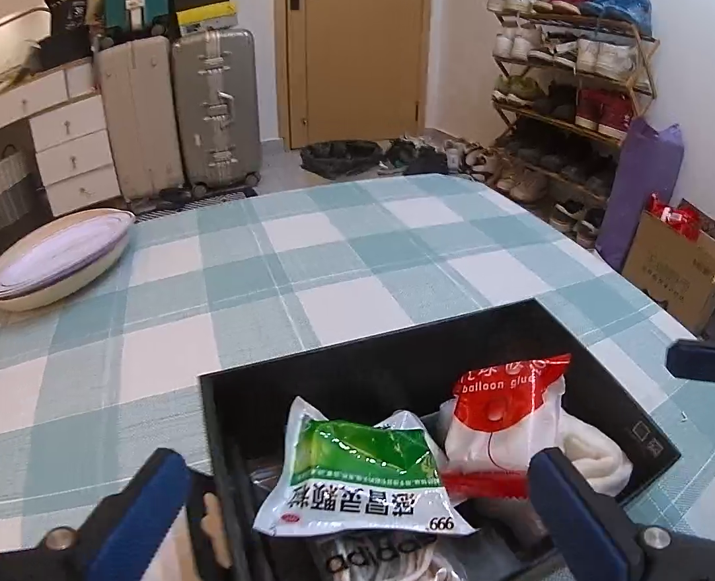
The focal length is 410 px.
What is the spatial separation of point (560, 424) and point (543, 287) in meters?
0.222

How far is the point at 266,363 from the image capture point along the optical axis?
166 mm

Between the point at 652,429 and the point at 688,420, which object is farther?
the point at 688,420

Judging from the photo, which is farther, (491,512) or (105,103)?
(105,103)

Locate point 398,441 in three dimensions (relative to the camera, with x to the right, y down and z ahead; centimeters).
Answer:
(1.8, 6.4, 16.2)

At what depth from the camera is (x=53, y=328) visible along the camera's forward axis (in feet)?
0.958

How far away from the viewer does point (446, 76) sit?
220.1 cm

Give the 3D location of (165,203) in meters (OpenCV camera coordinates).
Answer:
(-0.843, -0.402, 1.630)

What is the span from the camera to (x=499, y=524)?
0.170 metres

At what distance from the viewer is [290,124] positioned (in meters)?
2.173

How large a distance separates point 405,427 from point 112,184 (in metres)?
1.783

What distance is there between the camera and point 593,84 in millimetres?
1163

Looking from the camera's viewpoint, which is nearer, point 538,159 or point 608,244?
point 608,244

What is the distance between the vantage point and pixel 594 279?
14.66 inches

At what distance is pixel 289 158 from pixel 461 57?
115.7cm

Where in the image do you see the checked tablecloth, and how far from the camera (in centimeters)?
[295, 263], 37.8 centimeters

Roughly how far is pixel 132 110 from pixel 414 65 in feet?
5.441

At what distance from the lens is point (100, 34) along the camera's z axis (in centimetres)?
117.3

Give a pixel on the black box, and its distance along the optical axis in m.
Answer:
(612, 402), 0.158 m
